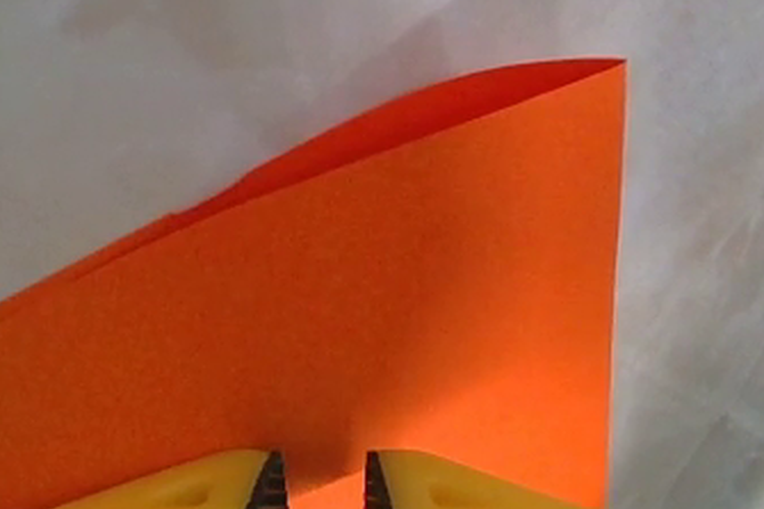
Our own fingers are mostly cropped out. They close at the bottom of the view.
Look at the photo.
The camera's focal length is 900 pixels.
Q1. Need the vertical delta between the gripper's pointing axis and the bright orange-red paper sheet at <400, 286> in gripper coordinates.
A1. 2 centimeters up

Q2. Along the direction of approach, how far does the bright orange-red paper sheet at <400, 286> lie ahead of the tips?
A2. 1 centimeter

